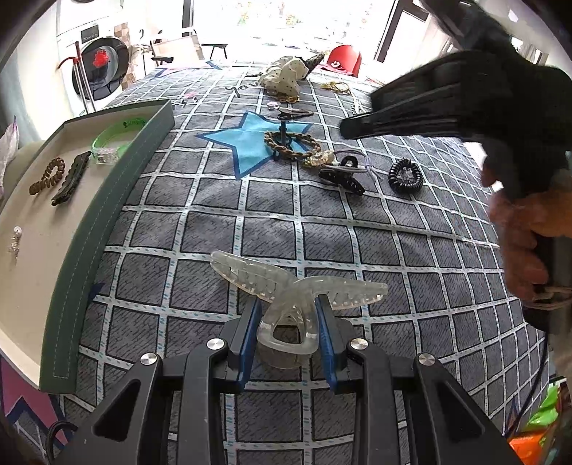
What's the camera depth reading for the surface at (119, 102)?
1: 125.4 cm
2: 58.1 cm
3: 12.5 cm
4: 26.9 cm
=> 4
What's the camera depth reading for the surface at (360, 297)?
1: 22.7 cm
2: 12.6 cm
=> 2
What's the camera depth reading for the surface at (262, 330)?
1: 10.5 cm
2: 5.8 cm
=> 1
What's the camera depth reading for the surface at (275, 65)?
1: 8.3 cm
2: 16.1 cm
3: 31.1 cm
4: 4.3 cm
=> 3
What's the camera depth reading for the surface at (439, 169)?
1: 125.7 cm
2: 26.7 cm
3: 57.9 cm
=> 2
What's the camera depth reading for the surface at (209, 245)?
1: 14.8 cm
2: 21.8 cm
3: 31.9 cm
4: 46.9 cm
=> 1
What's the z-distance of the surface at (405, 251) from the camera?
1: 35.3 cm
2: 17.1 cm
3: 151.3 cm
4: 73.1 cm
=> 2
